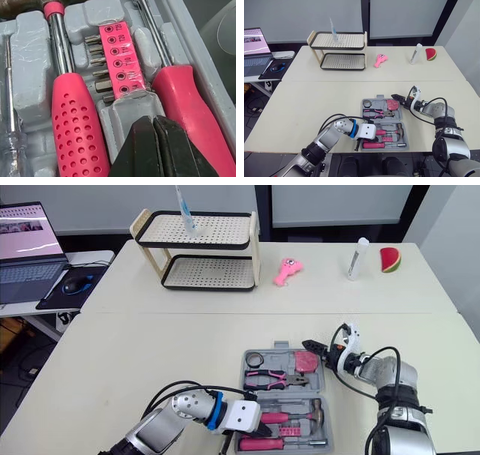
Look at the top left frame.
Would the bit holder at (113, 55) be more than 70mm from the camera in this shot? Yes
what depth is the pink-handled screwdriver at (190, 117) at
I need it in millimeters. 99mm
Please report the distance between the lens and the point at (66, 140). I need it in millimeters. 100mm
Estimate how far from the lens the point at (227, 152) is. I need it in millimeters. 92mm
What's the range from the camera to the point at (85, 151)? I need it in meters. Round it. 0.10m
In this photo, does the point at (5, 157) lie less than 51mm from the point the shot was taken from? No
